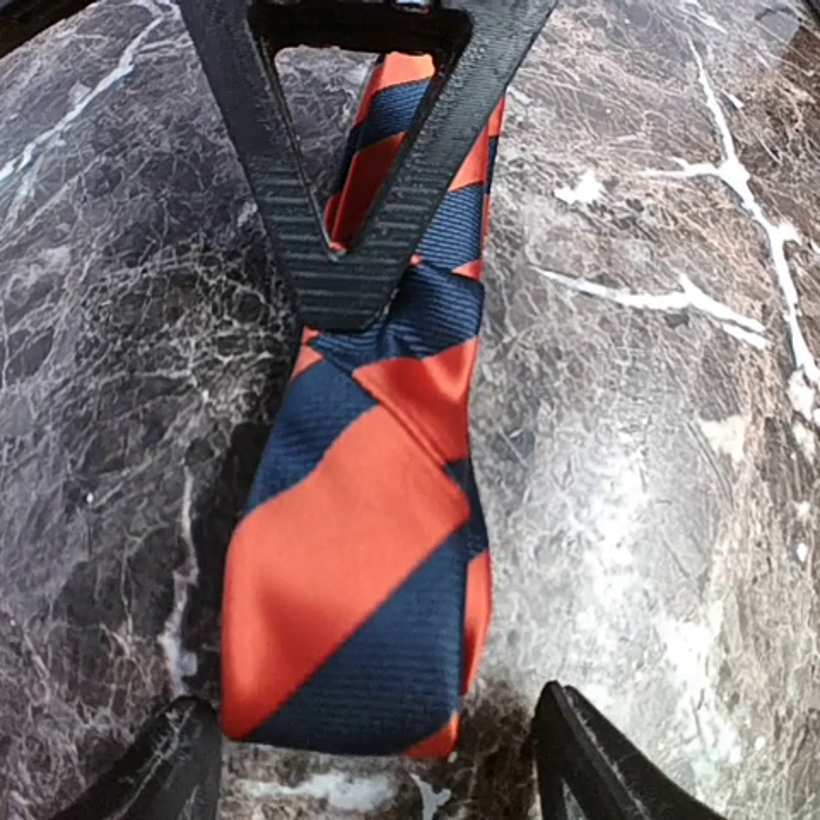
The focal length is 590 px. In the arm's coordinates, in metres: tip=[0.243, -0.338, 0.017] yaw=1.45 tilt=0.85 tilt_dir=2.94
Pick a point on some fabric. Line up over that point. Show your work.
Fabric: at (357, 581)
Where the gripper would land: (378, 723)
Offset right in the image ≈ -0.004 m
Offset up in the image ≈ 0.023 m
Image right, in the arm's axes = (cos(yaw), sin(yaw)) = (cos(1.45), sin(1.45)) = (0.121, 0.993)
Image up, in the arm's axes = (-sin(yaw), cos(yaw)) = (-0.993, 0.121)
Move = offset right × image right + offset up × image up = -0.004 × (0.121, 0.993) + 0.023 × (-0.993, 0.121) = (-0.023, -0.001) m
New position = tip + move = (0.243, -0.338) + (-0.023, -0.001) = (0.220, -0.339) m
Distance to move = √((-0.023)² + (-0.001)²) = 0.023 m
Lined up to begin with (within 0.02 m)? 0.023 ≥ 0.02, so no
